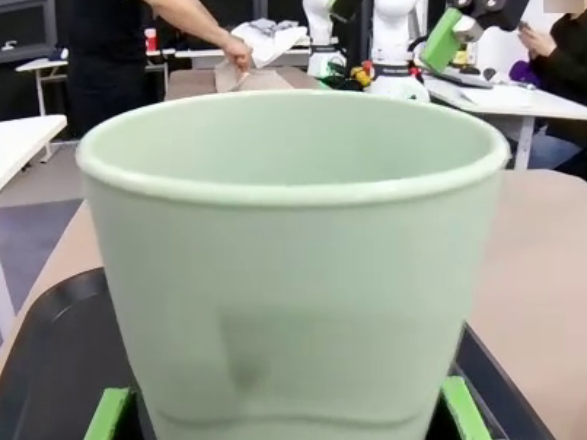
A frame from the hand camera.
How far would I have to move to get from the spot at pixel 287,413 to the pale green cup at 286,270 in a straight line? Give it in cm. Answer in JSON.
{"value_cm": 2.6}

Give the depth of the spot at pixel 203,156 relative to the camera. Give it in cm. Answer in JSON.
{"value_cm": 13.3}

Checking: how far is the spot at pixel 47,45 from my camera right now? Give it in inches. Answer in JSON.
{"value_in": 154.1}

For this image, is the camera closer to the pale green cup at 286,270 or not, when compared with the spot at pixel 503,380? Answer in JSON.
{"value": true}

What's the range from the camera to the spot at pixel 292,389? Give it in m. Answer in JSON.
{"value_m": 0.077}

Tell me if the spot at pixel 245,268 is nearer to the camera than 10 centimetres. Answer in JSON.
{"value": true}

